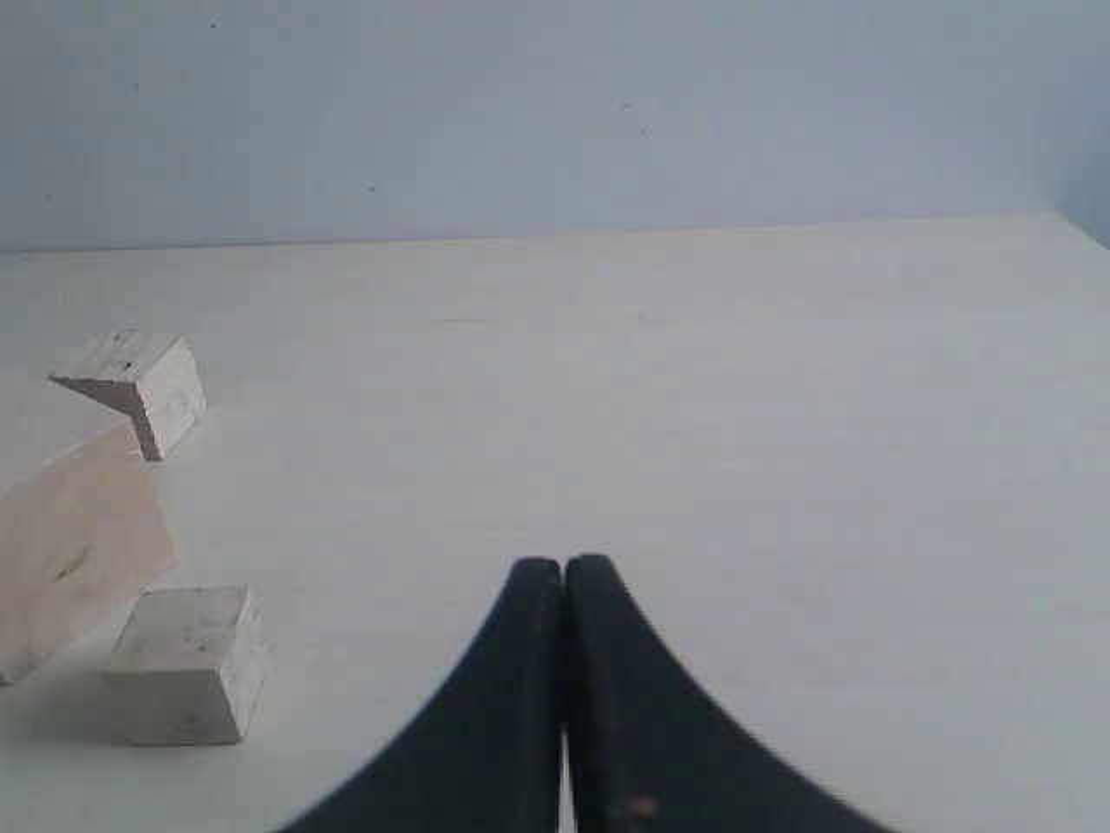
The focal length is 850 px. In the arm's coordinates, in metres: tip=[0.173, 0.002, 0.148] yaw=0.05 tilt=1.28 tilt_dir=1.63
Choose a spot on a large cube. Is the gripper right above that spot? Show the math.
Large cube: at (70, 540)
Going straight down, the gripper lands: below the image
Gap right in the image ≈ -0.190 m
Gap up in the image ≈ 0.157 m
Image right, in the arm's axes = (cos(yaw), sin(yaw)) = (cos(0.05), sin(0.05)) = (0.999, 0.050)
Image up, in the arm's axes = (-sin(yaw), cos(yaw)) = (-0.050, 0.999)
Move = gap right × image right + gap up × image up = -0.190 × (0.999, 0.050) + 0.157 × (-0.050, 0.999) = (-0.198, 0.147) m
Goal = tip + move = (0.173, 0.002) + (-0.198, 0.147) = (-0.025, 0.149) m
Distance to move = √((-0.198)² + 0.147²) = 0.247 m
Lined up (within 0.02 m)? 0.247 ≥ 0.02, so no
